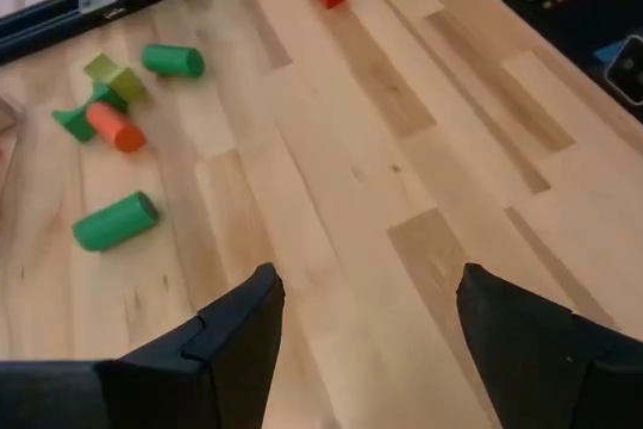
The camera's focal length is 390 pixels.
Operator: Compute the x-y correction (tool frame, no approach) needed to point the gripper at the green bar block at (104,70). [cm] A rough figure will do. Just the number. Use signs: + is left and down.
Robot: (26, -6)
Operator: Can you tell how far the green cylinder at (128,218) is from the camera? [cm] A rough figure will do. Just the number.
Robot: 32
Operator: Need to know: does aligning with the green cylinder at (128,218) require a leftward move of the jaws? Reply YES or NO.
Robot: YES
Operator: What depth does the camera see the green bar block at (104,70) at? [cm] A rough figure will do. Just the number.
Robot: 42
